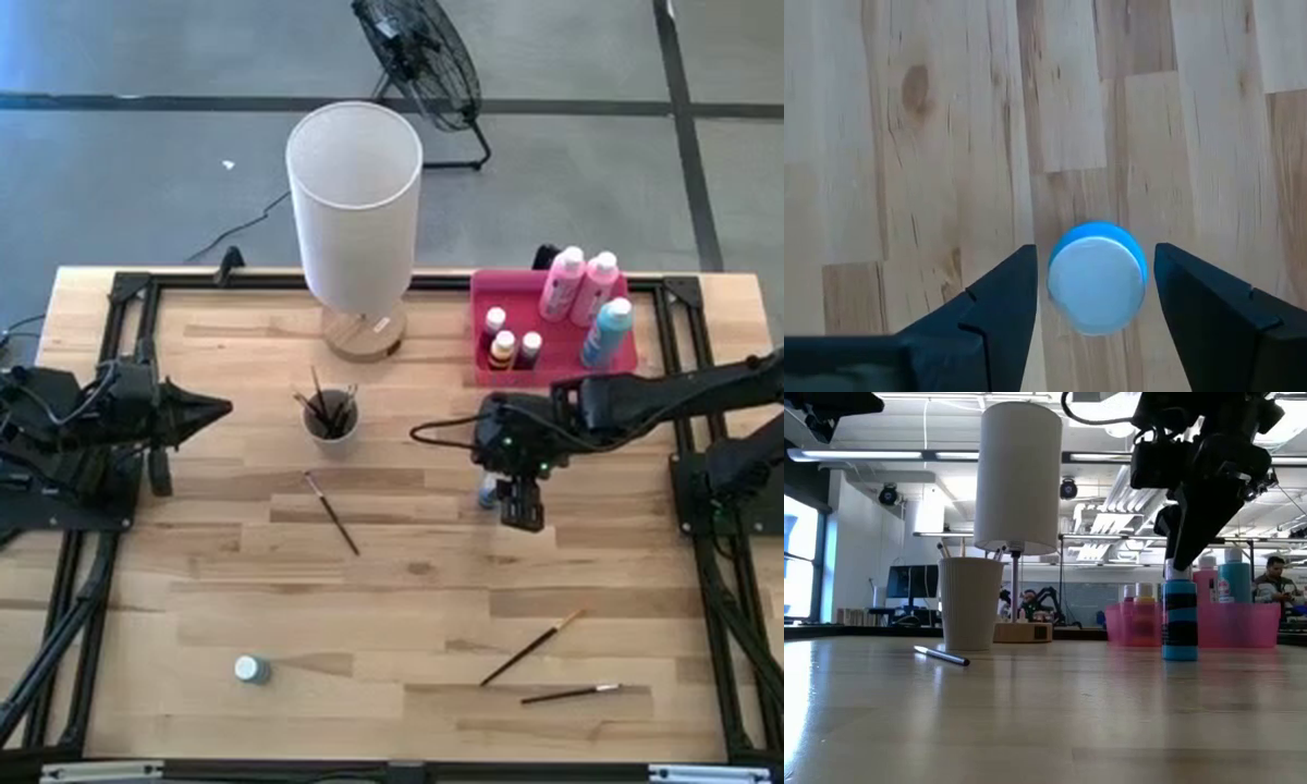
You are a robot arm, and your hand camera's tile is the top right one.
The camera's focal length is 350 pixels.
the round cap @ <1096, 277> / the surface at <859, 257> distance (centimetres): 17.6
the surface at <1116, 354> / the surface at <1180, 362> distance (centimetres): 3.4
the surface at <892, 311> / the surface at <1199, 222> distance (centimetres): 18.3
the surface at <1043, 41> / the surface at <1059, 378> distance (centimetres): 19.0
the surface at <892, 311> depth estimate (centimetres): 21.1
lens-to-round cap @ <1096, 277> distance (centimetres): 9.3
